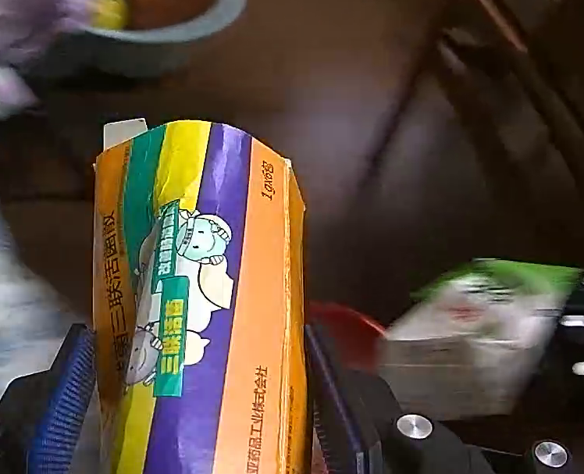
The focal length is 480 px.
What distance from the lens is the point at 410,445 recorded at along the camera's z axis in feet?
0.256

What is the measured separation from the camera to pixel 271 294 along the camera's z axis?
0.101 metres

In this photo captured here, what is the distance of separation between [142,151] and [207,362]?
6.1cm

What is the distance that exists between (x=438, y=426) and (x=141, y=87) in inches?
36.44

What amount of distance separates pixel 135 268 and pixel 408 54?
114.2 cm

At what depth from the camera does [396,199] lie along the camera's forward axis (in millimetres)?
872

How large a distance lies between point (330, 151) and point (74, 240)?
487mm

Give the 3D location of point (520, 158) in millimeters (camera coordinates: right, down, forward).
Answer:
(274, -87, 522)

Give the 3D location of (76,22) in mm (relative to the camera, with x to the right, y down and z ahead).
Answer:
(-229, -237, 451)

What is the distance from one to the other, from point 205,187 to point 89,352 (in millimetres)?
47

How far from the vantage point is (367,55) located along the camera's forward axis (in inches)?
42.10

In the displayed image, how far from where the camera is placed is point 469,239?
865 millimetres

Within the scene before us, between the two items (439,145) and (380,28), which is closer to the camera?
(439,145)

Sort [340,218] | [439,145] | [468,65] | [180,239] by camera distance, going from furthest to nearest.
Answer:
1. [439,145]
2. [340,218]
3. [468,65]
4. [180,239]

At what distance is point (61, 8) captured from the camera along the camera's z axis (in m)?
0.425

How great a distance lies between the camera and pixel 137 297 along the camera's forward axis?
3.88 inches

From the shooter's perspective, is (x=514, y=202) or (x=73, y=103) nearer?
(x=514, y=202)

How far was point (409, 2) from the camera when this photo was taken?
4.052 feet

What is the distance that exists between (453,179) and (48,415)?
0.940m

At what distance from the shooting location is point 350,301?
75.6cm

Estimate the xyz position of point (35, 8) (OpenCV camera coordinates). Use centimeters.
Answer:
(-25.6, -23.7, 40.5)

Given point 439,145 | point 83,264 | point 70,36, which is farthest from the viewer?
point 439,145
